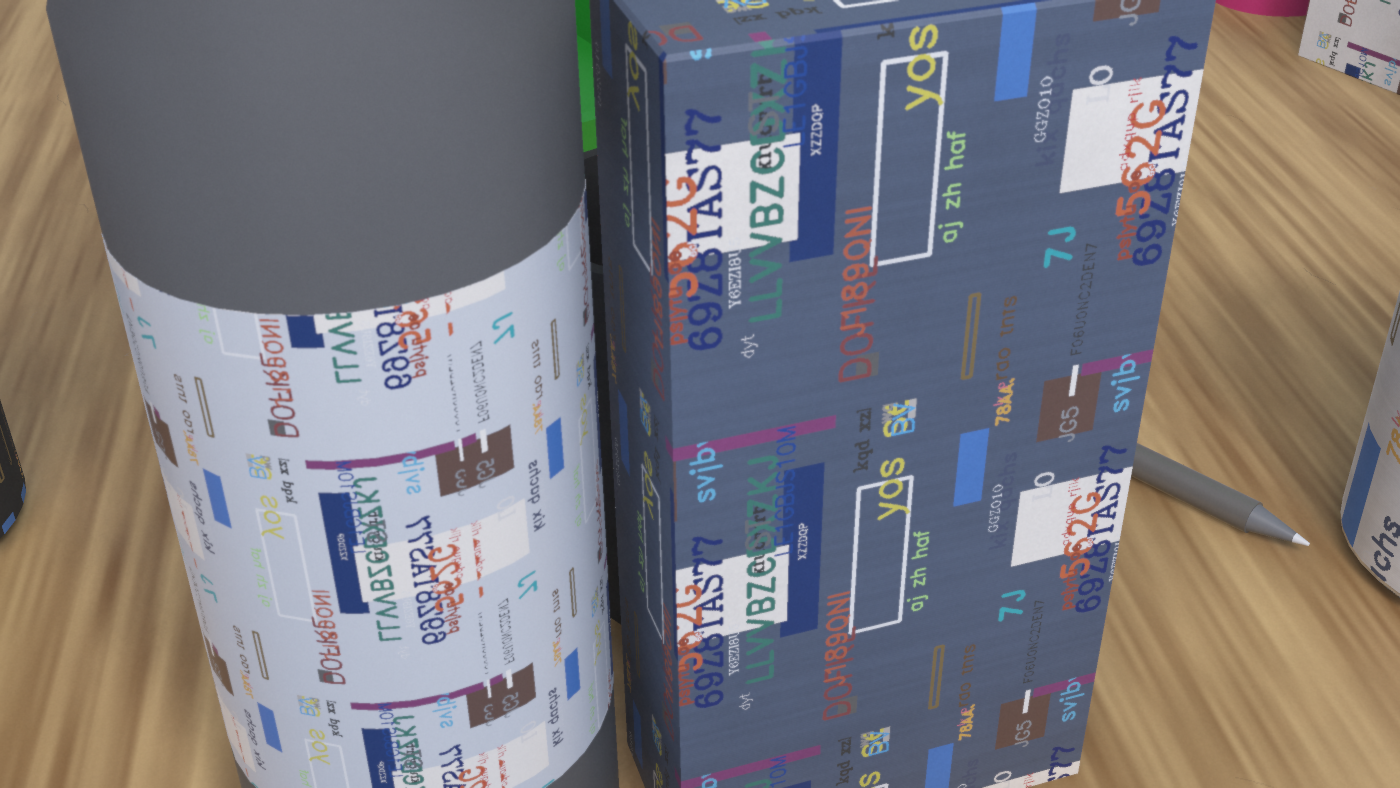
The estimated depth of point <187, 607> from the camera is sixteen inches.
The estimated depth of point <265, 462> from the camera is ten inches.
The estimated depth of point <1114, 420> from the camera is twelve inches.
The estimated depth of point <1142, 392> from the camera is twelve inches.
